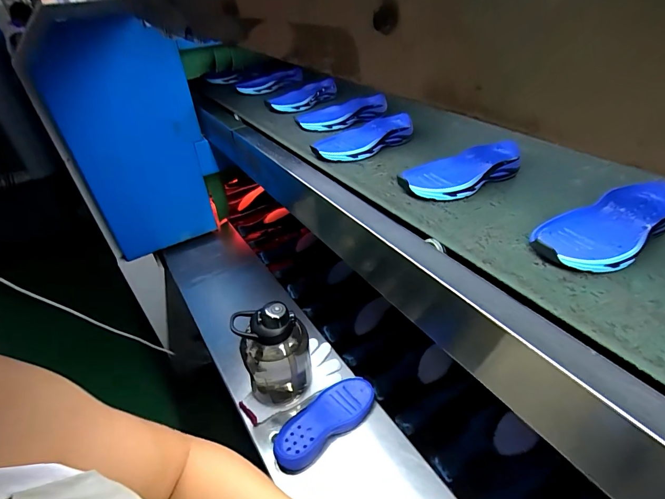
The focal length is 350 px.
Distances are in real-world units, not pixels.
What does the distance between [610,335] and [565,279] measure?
0.075 m

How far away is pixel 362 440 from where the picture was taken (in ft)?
2.202

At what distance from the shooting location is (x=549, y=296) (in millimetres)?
372

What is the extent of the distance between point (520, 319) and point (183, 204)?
4.021 ft

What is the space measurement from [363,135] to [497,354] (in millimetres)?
545

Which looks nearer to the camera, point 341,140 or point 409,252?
point 409,252

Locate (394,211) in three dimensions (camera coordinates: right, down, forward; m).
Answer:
(0.090, -0.057, 0.518)

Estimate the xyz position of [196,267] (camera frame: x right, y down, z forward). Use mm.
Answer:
(-424, 54, 1097)

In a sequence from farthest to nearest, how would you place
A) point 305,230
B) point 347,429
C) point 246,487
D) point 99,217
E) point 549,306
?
point 305,230, point 99,217, point 347,429, point 549,306, point 246,487

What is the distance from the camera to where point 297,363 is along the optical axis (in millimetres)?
721

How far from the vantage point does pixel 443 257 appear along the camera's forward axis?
0.428m

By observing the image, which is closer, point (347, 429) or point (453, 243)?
point (453, 243)

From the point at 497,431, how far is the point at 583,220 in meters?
0.480

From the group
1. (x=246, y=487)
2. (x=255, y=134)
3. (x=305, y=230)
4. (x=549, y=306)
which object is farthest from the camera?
(x=305, y=230)

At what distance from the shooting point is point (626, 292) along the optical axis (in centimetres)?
37.4

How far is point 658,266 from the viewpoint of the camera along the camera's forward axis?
0.400 metres

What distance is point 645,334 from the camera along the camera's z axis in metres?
0.331

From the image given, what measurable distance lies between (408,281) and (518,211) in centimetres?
27.2

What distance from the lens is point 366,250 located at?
0.685m

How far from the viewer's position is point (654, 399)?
0.900 feet

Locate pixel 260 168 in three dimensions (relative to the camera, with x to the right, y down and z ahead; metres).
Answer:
(-0.147, -0.164, 0.713)

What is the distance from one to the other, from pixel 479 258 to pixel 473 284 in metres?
0.051

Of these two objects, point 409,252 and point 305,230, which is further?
point 305,230
